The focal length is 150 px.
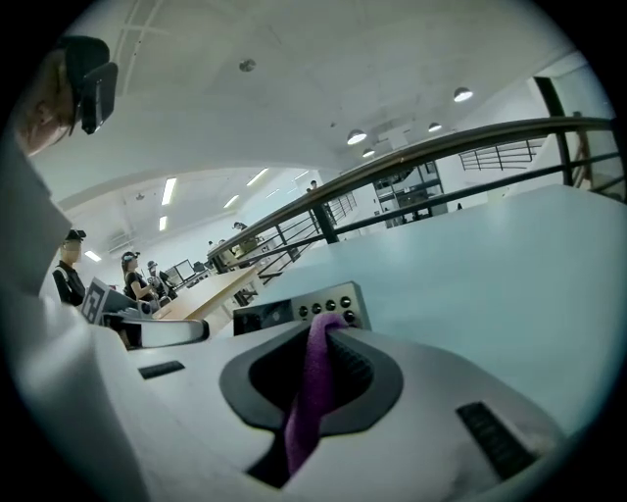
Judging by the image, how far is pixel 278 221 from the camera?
0.88 metres

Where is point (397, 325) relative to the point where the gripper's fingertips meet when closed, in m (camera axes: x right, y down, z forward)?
(0.117, 0.051, 0.063)

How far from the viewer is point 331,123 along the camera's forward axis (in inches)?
123.05

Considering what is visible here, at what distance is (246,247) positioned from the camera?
2.20 metres

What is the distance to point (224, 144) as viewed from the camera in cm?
176.5

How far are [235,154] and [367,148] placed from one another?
4.92 metres

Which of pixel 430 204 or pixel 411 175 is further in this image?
pixel 411 175

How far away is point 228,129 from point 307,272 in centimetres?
264.2

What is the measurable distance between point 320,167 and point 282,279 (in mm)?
4649

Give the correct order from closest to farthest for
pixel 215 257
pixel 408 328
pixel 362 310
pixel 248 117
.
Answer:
1. pixel 362 310
2. pixel 408 328
3. pixel 215 257
4. pixel 248 117

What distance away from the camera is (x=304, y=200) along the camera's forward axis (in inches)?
28.94

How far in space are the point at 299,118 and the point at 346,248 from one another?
3531 mm

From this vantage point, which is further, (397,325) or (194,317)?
(194,317)

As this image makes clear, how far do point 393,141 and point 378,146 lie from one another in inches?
23.80

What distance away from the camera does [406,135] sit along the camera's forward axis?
13.126 feet

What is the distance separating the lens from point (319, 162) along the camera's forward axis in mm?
4166

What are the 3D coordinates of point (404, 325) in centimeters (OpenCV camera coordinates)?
(11.7, 10.2, 16.3)

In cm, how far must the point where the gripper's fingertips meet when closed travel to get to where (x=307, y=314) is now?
2.1

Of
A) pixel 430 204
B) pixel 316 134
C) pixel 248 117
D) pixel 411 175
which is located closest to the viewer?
pixel 430 204

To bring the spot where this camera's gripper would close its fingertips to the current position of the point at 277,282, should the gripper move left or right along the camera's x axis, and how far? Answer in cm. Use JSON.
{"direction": "left", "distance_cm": 12.1}

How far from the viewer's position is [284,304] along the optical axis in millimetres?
138

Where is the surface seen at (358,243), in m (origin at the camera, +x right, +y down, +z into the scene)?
(0.159, -0.014, 0.532)

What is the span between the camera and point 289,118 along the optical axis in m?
2.50

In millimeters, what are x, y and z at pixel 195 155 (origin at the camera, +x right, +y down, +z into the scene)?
(-1559, -1202, 1431)

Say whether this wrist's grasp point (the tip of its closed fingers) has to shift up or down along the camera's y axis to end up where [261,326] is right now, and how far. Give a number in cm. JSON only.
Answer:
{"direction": "down", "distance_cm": 3.0}

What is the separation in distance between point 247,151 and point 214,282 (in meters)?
2.22

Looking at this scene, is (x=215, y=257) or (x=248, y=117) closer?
(x=215, y=257)
